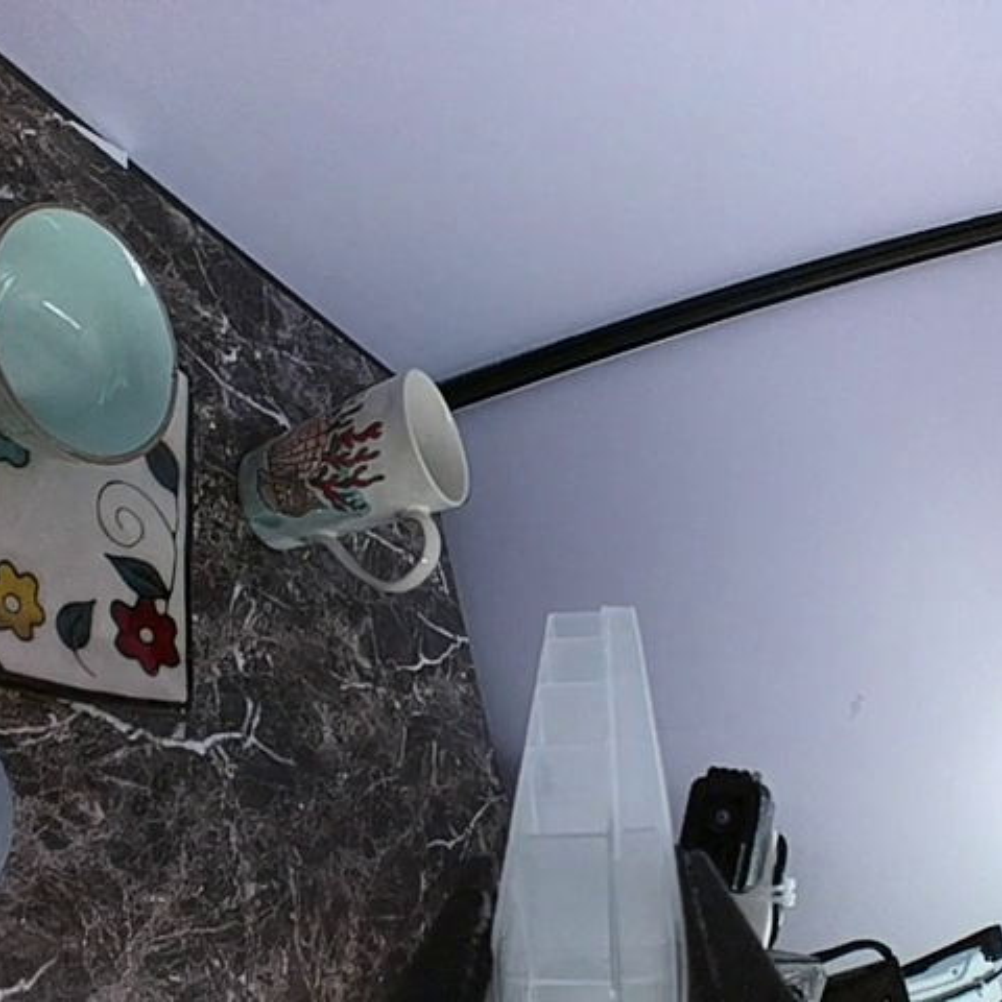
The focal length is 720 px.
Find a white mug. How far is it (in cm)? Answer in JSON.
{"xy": [370, 464], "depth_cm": 41.9}
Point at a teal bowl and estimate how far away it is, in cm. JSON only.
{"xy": [69, 335], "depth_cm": 27.1}
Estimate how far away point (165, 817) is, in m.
0.293
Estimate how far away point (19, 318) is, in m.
0.240
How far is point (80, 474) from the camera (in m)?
0.298
